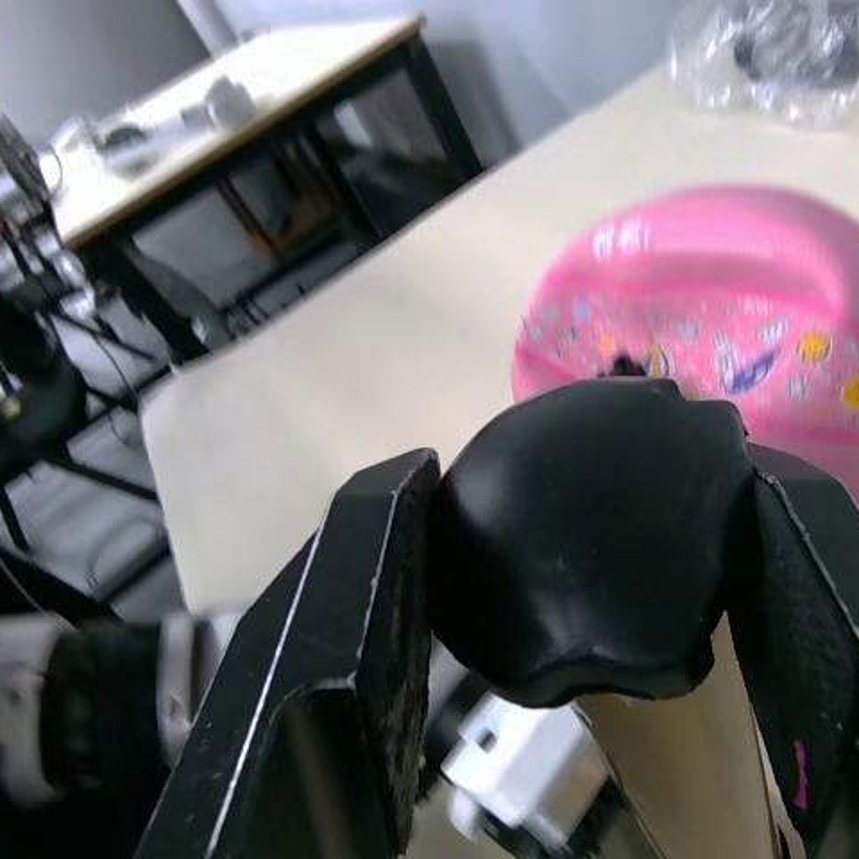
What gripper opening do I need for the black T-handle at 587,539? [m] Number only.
0.037
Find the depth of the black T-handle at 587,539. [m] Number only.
0.076
